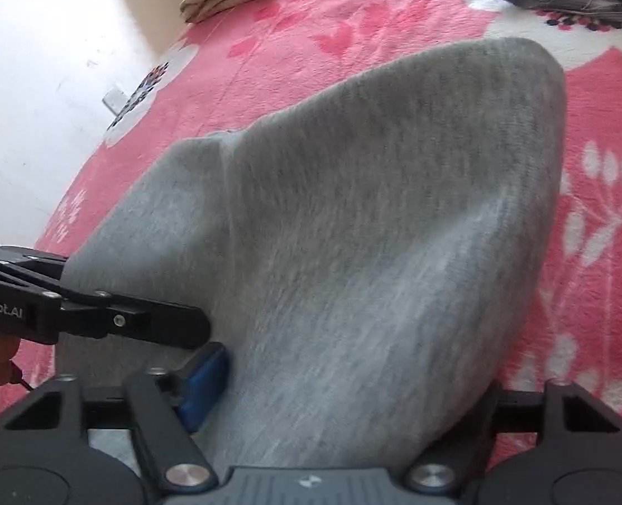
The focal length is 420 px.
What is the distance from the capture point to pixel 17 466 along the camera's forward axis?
48mm

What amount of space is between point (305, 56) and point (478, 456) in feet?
1.22

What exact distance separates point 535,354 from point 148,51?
1496mm

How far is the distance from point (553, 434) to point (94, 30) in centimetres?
146.9

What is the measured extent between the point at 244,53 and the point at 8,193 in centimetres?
92.8

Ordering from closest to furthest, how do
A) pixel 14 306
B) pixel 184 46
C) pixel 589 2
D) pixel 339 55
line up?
pixel 14 306 < pixel 589 2 < pixel 339 55 < pixel 184 46

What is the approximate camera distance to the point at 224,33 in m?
0.52

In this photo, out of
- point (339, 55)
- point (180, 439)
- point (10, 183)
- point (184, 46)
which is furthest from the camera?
point (10, 183)

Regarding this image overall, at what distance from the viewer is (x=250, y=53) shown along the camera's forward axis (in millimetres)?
427

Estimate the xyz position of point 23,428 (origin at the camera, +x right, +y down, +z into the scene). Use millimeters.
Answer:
(-58, 35, 64)

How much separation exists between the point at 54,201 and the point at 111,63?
1.604 feet

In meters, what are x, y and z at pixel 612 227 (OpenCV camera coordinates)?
(0.131, -0.011, 0.146)

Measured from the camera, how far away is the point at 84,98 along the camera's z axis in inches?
43.29

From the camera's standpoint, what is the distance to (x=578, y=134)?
0.18 m

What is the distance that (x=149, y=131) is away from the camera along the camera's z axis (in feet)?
1.42

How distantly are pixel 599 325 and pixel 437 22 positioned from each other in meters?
0.28

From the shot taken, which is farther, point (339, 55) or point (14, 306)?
point (339, 55)

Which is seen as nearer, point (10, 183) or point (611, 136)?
point (611, 136)

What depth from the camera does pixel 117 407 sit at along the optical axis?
8.1cm

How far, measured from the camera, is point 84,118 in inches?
43.71

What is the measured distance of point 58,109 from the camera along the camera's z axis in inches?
40.65

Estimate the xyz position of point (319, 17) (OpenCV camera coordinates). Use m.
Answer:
(0.010, -0.260, 0.409)

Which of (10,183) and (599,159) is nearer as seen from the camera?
(599,159)
